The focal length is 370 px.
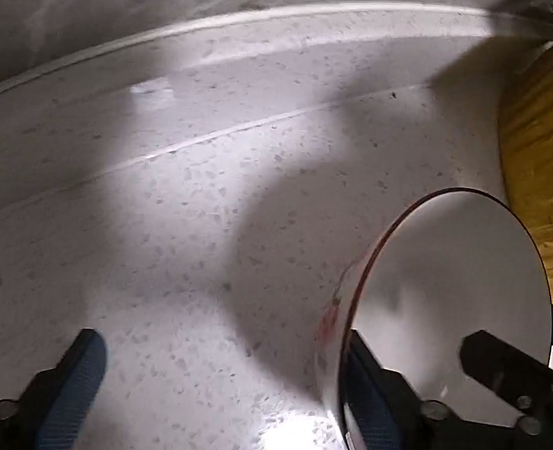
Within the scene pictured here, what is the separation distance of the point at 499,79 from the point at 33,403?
36.0 cm

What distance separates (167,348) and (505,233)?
156 mm

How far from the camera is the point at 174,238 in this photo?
0.512 feet

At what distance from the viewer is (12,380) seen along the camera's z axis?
0.386ft

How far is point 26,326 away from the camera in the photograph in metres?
0.126

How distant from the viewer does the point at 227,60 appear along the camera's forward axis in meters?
0.117

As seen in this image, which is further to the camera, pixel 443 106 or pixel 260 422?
pixel 443 106

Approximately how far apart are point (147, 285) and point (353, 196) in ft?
0.366

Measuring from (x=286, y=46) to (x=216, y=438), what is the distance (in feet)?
0.536

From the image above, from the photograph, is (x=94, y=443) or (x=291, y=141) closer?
(x=94, y=443)

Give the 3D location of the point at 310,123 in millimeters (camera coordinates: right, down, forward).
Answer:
(19, -53, 189)

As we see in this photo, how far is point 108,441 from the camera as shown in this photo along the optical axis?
0.127 m

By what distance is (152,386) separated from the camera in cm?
14.0

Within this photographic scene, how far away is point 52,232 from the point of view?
0.452 ft

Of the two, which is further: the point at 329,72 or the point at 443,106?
the point at 443,106

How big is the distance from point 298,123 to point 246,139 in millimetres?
30

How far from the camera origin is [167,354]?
0.476ft

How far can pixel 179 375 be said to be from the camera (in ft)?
0.476

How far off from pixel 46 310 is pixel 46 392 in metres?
0.073

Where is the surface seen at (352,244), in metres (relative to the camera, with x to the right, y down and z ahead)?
(0.039, 0.010, 0.184)

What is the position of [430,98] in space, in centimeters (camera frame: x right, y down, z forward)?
(10.6, -8.5, 22.3)
